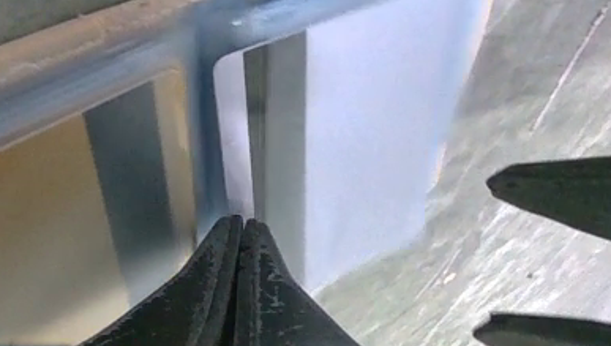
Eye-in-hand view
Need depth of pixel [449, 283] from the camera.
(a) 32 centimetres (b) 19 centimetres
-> a
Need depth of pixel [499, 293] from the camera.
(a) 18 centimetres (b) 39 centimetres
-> b
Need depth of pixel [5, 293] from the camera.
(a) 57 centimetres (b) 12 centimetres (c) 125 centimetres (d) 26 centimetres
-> b
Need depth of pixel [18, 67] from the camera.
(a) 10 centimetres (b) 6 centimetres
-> a
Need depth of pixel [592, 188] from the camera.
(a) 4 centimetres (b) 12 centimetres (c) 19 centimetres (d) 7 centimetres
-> c
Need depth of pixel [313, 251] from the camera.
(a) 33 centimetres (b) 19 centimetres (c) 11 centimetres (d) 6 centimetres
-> b
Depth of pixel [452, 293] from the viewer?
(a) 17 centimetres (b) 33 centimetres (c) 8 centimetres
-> b
